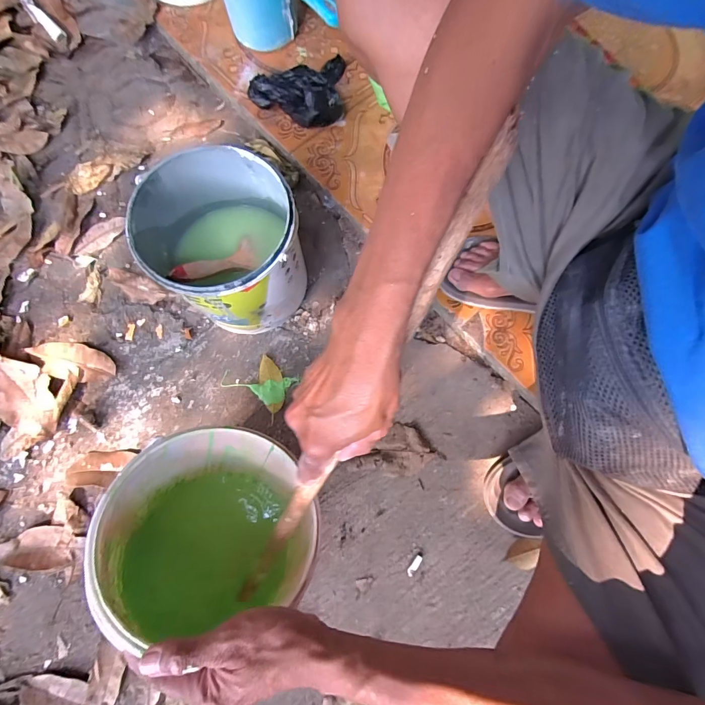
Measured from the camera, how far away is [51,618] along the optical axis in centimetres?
47.9

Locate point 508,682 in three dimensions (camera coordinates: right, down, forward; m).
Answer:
(0.094, 0.199, 0.225)

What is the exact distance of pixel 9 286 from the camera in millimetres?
583

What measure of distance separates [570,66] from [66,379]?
679mm

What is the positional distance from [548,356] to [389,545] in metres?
0.332

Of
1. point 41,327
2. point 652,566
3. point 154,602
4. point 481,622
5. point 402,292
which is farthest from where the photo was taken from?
point 41,327

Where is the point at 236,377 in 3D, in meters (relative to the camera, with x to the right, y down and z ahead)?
(-0.172, 0.038, 0.553)

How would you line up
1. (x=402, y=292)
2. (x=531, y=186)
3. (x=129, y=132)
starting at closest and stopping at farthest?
1. (x=402, y=292)
2. (x=531, y=186)
3. (x=129, y=132)

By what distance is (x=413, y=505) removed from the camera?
518 millimetres

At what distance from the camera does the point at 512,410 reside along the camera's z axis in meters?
0.549

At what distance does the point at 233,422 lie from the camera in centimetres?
53.9

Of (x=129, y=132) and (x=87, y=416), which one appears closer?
(x=87, y=416)

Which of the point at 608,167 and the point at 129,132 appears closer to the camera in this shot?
the point at 608,167

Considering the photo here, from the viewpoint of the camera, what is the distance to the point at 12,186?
0.613 metres

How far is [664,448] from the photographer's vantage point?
27.5 centimetres

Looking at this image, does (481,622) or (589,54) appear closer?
(589,54)

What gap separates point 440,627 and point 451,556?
85 millimetres

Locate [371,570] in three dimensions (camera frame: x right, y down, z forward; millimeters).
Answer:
(26, 292, 499)

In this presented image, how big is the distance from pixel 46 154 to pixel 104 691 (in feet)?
2.689

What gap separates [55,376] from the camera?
1.824 ft

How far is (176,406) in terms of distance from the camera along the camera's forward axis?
54.4cm

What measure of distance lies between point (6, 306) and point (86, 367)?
17.2 cm

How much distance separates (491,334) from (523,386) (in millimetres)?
90
